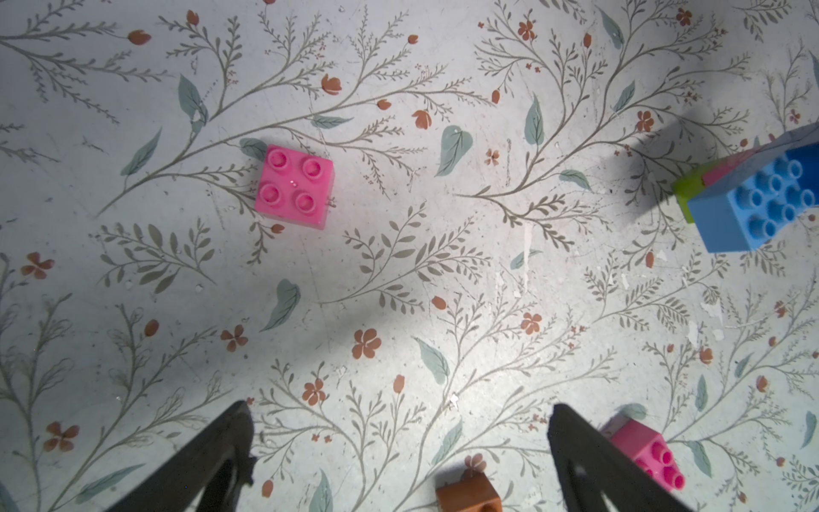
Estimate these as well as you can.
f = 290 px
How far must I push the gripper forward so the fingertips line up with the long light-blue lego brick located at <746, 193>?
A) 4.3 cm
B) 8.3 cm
B
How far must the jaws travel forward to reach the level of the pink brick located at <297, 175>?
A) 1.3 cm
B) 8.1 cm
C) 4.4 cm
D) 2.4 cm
B
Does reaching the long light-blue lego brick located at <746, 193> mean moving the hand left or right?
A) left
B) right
B
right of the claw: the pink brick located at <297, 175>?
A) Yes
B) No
B
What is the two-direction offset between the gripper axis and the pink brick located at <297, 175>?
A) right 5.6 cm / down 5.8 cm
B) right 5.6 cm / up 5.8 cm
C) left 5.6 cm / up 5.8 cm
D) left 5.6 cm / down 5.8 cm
C
